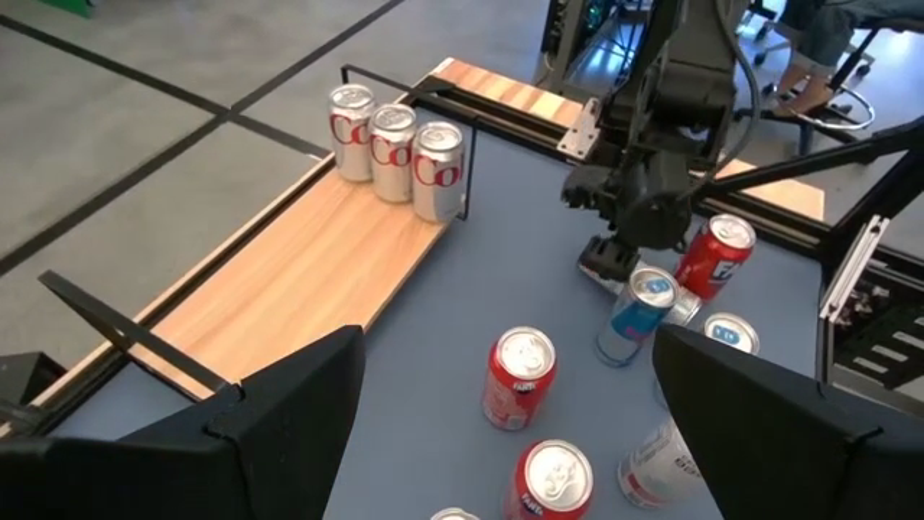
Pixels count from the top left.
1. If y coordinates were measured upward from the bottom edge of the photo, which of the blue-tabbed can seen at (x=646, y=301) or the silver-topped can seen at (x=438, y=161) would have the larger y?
The silver-topped can.
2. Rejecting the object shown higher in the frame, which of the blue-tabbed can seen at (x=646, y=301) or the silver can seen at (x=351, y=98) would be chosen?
The blue-tabbed can.
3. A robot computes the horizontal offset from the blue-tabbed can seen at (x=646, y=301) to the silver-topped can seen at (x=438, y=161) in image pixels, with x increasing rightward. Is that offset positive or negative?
Negative.
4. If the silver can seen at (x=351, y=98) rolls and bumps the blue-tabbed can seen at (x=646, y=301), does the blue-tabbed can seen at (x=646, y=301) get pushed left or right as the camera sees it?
Right.
